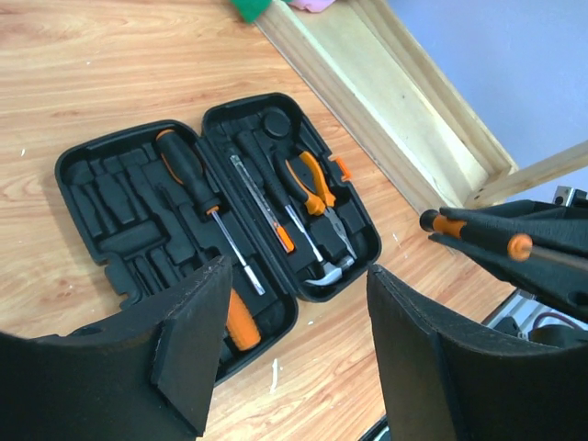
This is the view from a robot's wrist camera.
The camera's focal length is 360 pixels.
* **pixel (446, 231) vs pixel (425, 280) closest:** Pixel (446, 231).
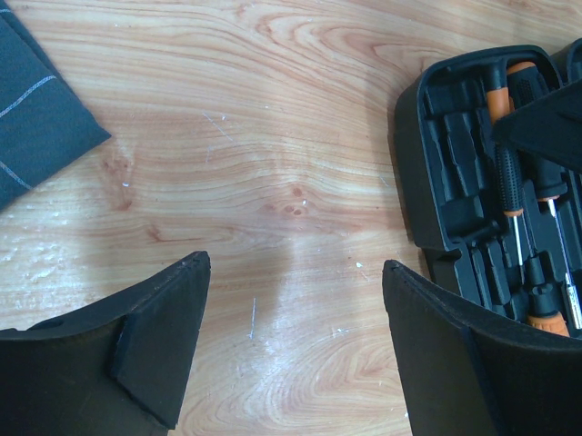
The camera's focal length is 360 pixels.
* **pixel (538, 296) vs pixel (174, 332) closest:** Pixel (174, 332).
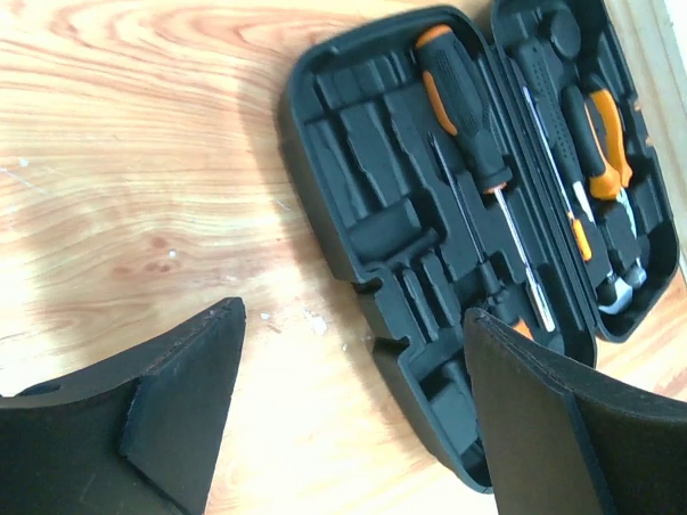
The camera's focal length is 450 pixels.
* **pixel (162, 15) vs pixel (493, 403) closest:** Pixel (493, 403).
